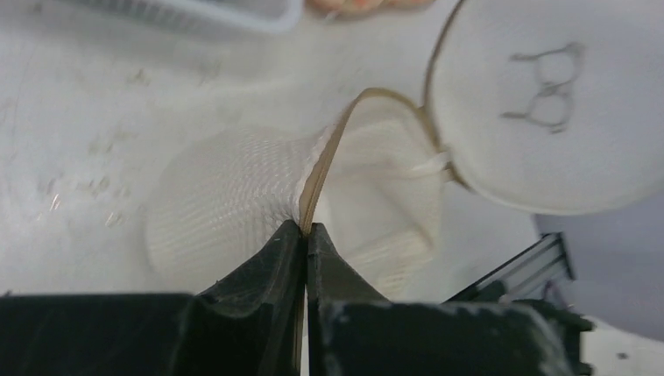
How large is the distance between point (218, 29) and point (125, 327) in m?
0.428

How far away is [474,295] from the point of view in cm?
56.8

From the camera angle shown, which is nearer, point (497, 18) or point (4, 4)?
point (497, 18)

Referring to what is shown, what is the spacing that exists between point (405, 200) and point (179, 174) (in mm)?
219

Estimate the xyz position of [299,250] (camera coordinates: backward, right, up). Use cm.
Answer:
(-12.0, -1.1, -2.0)

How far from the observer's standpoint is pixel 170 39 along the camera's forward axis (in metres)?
0.373

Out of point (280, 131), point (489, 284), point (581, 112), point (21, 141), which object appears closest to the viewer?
point (581, 112)

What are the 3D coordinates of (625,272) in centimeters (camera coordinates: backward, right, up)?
(-65.3, 49.6, -14.2)

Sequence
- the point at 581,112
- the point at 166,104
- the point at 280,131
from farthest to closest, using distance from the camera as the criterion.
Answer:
1. the point at 280,131
2. the point at 166,104
3. the point at 581,112

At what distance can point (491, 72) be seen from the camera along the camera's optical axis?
0.240m

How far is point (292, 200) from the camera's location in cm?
14.1

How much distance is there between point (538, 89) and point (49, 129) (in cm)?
37.1

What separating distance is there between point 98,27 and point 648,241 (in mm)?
805

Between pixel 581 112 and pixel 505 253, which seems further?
pixel 505 253

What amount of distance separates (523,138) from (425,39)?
1.319ft

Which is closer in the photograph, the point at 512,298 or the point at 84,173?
the point at 84,173

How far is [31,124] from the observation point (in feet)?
0.982

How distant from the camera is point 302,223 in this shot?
0.432 ft

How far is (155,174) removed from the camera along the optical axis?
34.8 cm

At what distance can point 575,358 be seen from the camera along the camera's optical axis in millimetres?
412

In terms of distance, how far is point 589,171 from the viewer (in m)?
0.236

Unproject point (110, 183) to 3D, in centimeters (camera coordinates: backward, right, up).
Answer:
(-32.6, -19.6, 0.4)

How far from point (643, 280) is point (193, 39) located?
764 mm
